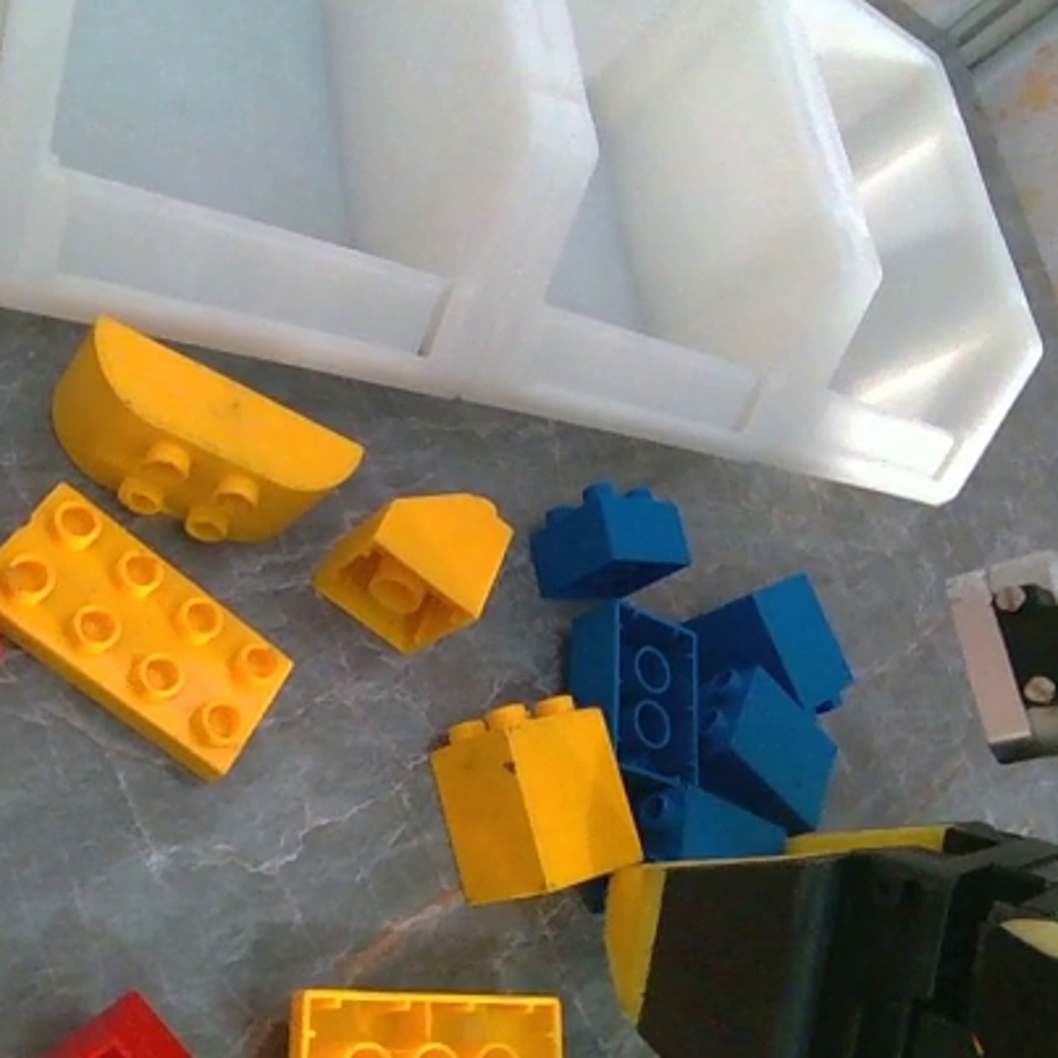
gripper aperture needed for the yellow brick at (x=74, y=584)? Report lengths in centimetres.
~3.2 cm
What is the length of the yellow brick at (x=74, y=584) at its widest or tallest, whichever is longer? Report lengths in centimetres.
~6.2 cm
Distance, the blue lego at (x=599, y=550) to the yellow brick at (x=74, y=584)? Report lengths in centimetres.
~13.7 cm
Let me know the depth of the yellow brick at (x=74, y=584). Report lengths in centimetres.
~21.0 cm
